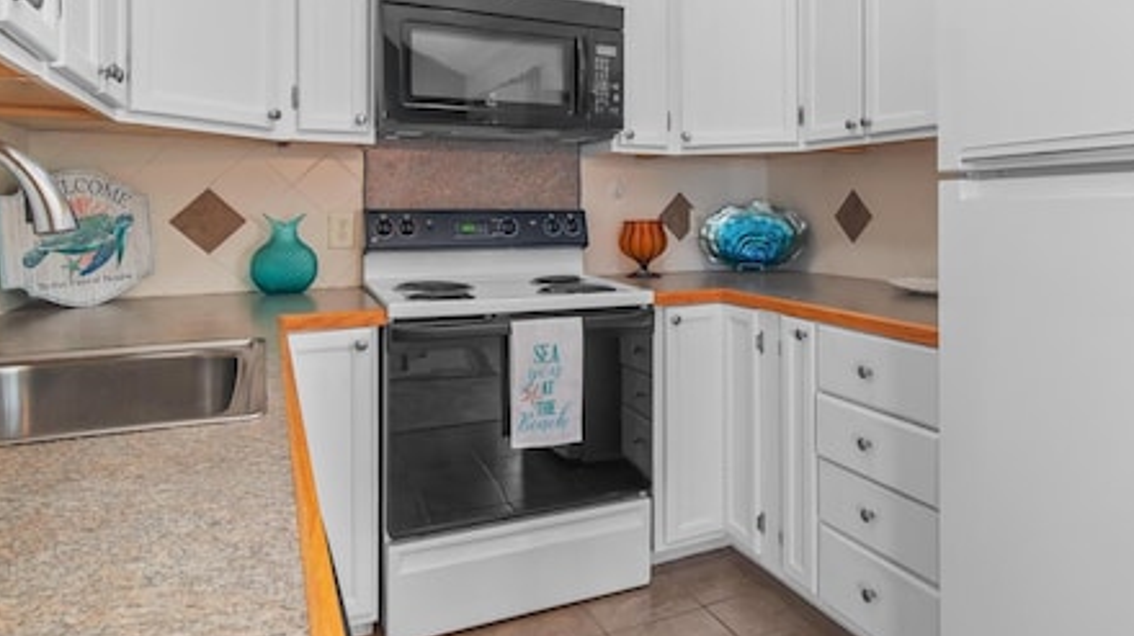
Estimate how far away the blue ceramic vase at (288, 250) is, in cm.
230.9
